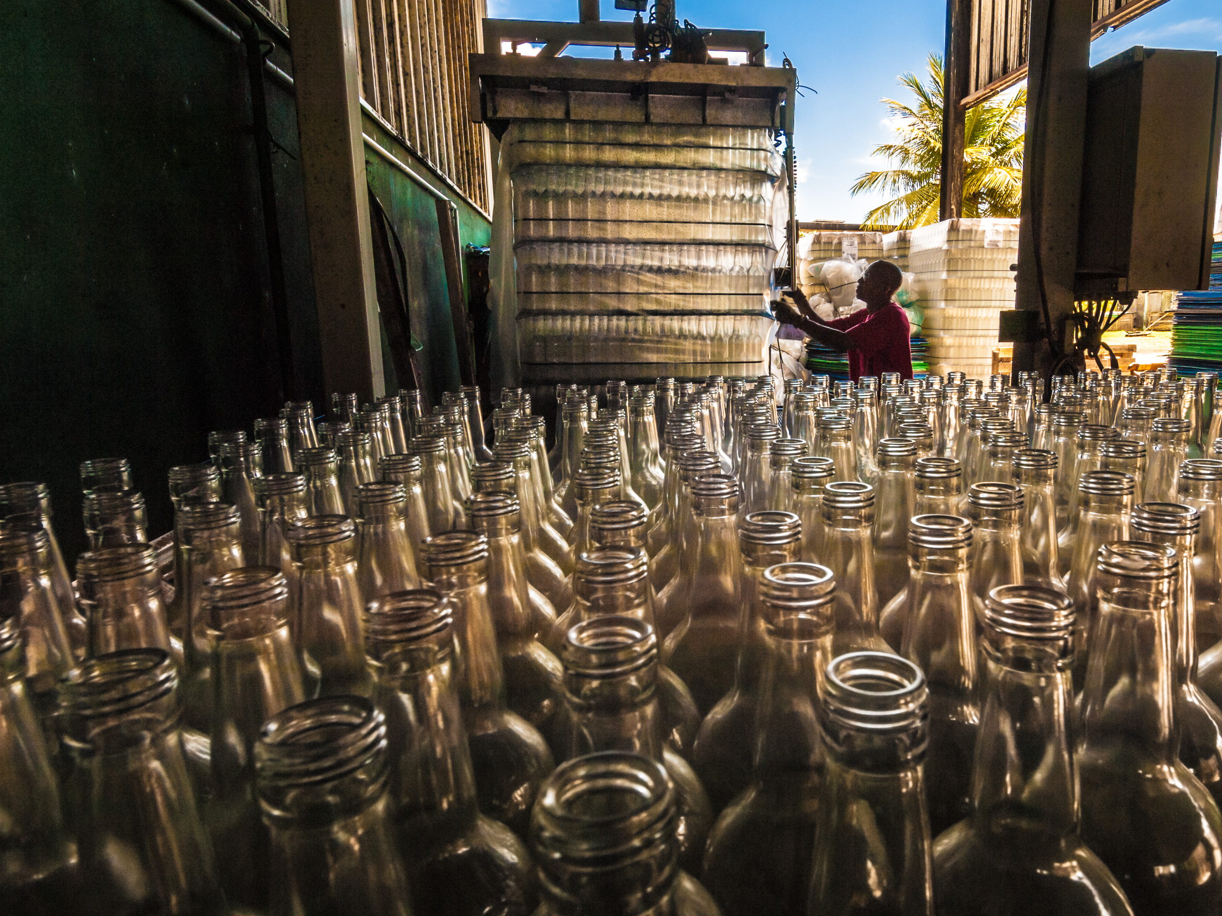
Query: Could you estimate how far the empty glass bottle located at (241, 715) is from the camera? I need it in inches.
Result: 18 inches
